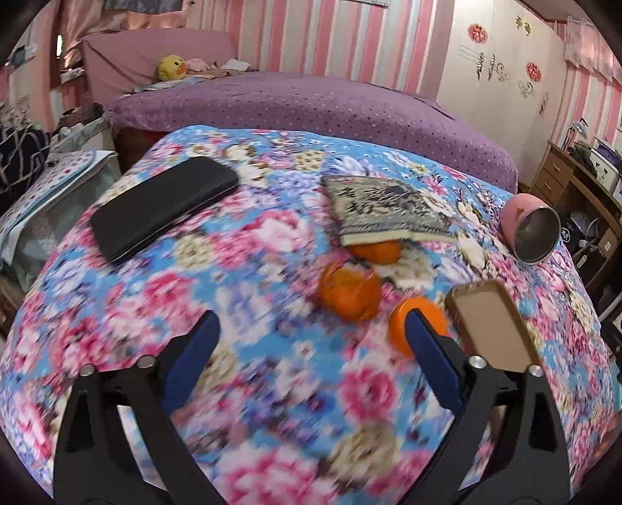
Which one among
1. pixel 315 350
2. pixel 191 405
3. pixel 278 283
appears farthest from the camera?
pixel 278 283

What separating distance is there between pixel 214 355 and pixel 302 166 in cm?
21.8

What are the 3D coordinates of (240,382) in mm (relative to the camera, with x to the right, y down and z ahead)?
(-37, 70, 108)

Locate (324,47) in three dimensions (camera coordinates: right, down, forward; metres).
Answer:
(0.149, -2.166, 1.936)

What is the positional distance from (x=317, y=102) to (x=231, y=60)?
211.2 cm

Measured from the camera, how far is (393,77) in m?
2.049

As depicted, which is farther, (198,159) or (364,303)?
(198,159)

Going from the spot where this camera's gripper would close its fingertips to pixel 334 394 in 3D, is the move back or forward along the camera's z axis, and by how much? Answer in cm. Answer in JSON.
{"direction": "back", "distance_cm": 2.1}

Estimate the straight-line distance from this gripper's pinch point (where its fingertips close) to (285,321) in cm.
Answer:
1.9

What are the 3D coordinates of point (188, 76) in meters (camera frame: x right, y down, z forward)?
(-0.893, -1.251, 1.260)

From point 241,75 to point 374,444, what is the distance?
2.201 meters

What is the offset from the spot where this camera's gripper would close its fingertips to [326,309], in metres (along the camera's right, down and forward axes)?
(0.010, 0.004, 0.017)

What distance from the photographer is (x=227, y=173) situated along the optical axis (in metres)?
0.224

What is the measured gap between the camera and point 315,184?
0.792 ft

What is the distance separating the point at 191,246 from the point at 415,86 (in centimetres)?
290.2

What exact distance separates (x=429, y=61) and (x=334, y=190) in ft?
9.102

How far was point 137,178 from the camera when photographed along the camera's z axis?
0.222 metres

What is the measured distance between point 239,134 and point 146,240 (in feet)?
0.765

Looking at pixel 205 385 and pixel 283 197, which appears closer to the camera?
pixel 205 385

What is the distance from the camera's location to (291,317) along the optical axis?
14.1cm

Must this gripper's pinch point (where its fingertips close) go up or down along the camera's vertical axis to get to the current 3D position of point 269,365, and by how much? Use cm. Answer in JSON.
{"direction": "down", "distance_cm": 2.9}

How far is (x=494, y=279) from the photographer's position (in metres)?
0.172

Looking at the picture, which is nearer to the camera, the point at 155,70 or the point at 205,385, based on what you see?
the point at 205,385

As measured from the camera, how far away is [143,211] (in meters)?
0.171

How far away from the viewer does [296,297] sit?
0.499 ft

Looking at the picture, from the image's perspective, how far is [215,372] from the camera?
0.109m

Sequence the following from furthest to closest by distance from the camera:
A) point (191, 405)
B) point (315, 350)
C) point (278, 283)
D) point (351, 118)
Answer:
point (351, 118) > point (278, 283) > point (315, 350) > point (191, 405)
